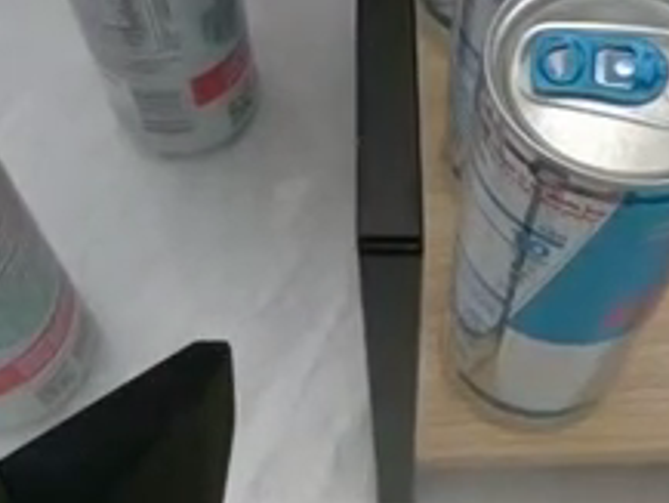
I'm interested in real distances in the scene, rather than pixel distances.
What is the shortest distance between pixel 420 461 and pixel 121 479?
21.4 centimetres

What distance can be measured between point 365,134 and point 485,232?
4.9 centimetres

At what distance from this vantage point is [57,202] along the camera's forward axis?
0.381m

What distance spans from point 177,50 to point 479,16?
0.124m

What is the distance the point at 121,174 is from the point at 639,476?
0.712 ft

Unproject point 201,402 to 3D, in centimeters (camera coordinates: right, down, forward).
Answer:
(-1.2, 1.4, 9.2)

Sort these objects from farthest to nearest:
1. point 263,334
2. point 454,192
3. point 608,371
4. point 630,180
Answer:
point 263,334
point 454,192
point 608,371
point 630,180

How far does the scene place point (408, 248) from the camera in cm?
16.6

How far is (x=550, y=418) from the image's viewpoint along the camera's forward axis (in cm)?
28.2

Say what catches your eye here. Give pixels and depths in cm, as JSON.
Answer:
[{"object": "blue cans", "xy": [602, 183], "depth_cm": 17.3}, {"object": "thin black metal rail", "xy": [383, 75], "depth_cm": 18.0}]

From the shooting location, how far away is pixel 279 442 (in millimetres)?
336

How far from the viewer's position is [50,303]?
29.5 cm

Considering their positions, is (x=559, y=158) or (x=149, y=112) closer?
(x=559, y=158)

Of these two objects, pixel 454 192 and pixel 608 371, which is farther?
pixel 454 192

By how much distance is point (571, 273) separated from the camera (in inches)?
7.90

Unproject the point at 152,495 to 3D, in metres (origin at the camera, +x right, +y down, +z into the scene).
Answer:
(-0.014, 0.019, 0.081)

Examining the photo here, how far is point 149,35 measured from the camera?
0.321 m

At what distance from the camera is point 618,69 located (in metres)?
0.179
